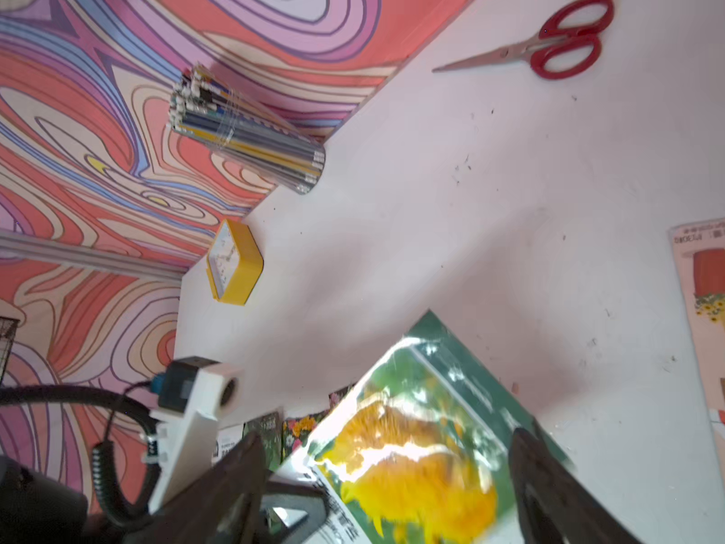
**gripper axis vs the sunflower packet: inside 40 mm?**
No

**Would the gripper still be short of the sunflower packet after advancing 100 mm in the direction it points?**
No

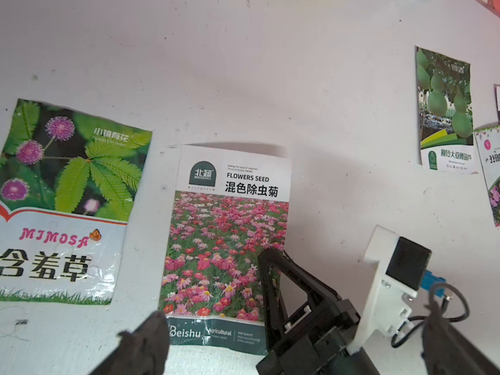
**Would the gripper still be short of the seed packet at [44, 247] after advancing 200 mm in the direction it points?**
No

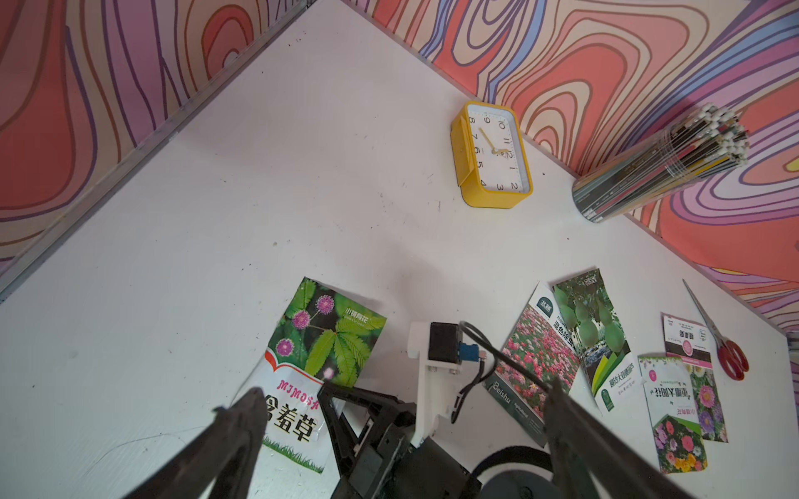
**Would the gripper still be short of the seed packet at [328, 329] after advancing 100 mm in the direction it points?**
Yes

